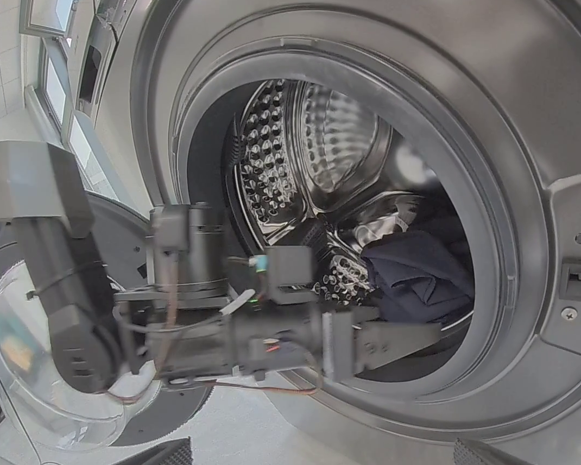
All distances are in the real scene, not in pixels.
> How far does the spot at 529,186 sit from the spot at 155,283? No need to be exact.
0.23 m.
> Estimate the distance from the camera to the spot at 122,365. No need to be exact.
0.17 m.
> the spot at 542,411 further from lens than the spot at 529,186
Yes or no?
Yes.
